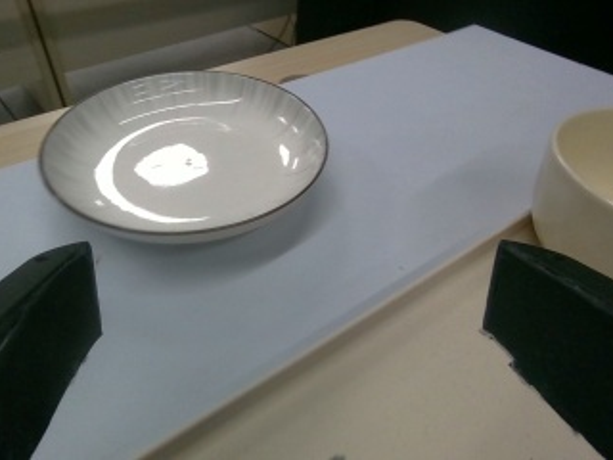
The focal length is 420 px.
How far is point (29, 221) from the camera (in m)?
0.256
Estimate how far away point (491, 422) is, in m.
0.174
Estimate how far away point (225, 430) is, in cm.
16.7
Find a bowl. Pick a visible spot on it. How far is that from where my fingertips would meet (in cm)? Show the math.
Where the fingertips would meet: at (284, 257), depth ~ 11.4 cm
Bowl: at (182, 158), depth ~ 29.4 cm
Forward = object depth - fingertip depth = 29.4 - 11.4 = 18.0 cm
Right of the fingertips ~ -5.6 cm
Down from the fingertips ~ -5.8 cm
Distance = sqrt(forward**2 + right**2 + down**2) = sqrt(18.0**2 + (-5.6)**2 + (-5.8)**2) = 19.7 cm
